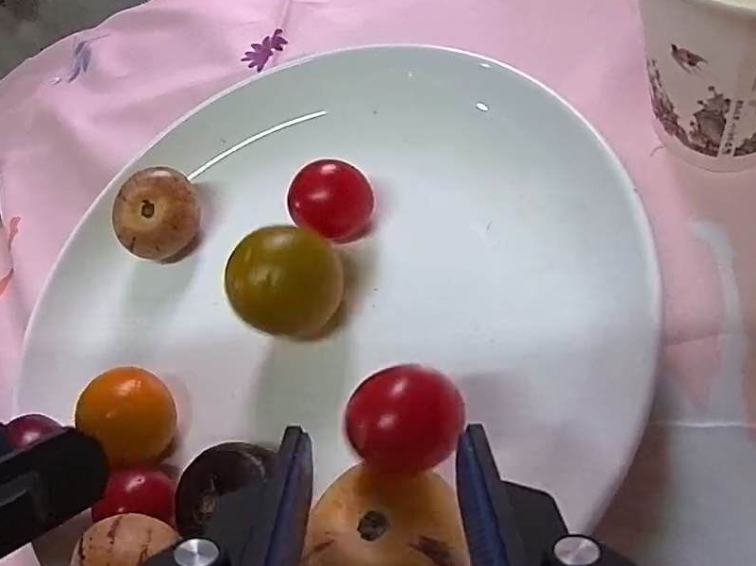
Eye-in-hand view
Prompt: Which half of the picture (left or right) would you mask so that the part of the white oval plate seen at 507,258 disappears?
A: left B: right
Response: B

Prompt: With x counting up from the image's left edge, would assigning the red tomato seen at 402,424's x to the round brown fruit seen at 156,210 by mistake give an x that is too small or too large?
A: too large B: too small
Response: A

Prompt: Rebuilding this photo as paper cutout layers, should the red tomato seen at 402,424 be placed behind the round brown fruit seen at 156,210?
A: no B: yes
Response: A

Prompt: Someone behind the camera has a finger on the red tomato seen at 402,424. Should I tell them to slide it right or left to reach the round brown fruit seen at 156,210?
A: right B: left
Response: B

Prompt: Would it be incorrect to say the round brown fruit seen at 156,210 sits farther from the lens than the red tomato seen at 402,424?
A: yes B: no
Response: B

